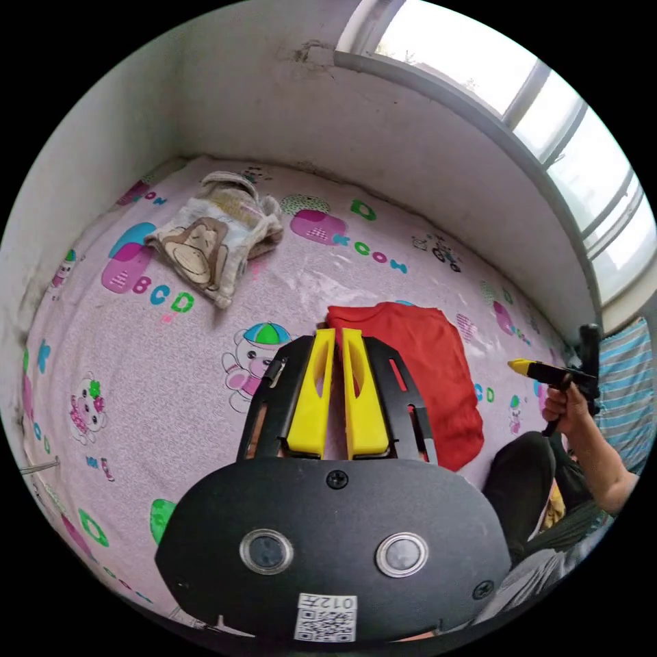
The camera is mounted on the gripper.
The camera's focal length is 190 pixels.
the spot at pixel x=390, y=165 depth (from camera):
46.4 centimetres
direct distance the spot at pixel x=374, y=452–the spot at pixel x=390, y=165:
73.2 centimetres
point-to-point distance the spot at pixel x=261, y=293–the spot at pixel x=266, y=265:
6.6 centimetres
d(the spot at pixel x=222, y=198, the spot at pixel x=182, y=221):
10.9 centimetres
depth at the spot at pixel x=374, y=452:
6.1 centimetres
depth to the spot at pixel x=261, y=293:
32.2 centimetres
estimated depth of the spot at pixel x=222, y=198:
33.2 centimetres
